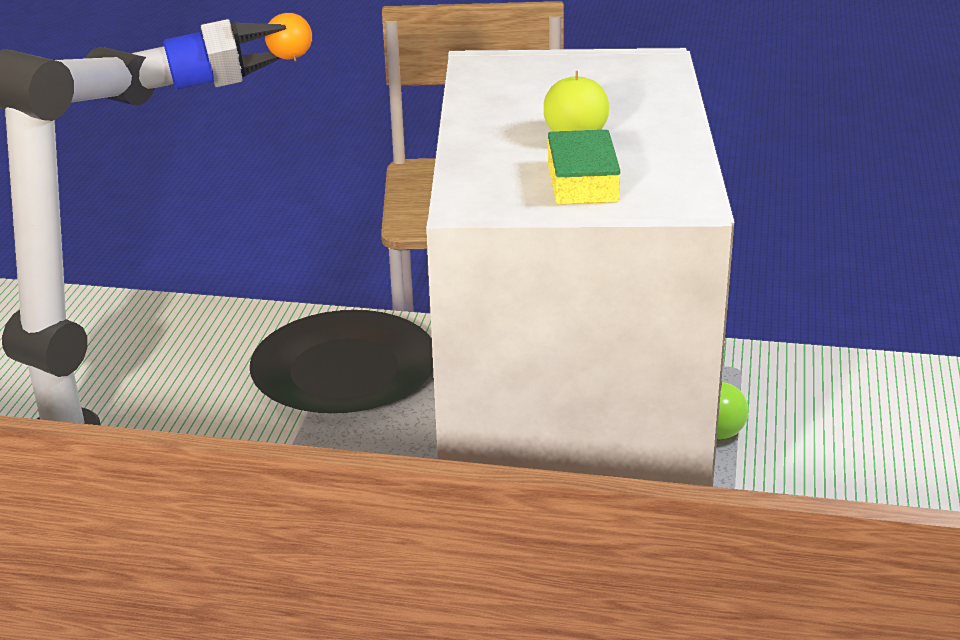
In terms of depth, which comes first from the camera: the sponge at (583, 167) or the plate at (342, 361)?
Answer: the sponge
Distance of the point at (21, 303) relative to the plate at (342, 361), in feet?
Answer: 1.5 ft
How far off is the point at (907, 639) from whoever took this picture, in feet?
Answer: 3.7 ft
